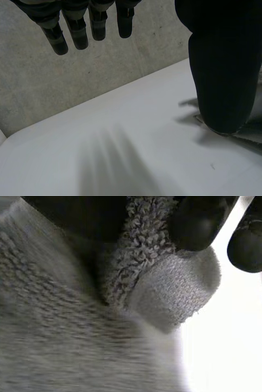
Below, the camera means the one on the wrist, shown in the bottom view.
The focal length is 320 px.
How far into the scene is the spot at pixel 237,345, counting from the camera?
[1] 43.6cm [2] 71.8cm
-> 1
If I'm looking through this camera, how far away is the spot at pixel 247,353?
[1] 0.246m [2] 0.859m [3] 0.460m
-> 3
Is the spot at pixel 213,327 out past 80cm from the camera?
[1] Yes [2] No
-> 2
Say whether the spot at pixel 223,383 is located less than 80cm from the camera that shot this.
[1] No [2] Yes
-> 2
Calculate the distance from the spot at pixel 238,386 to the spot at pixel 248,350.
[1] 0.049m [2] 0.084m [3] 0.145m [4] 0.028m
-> 2
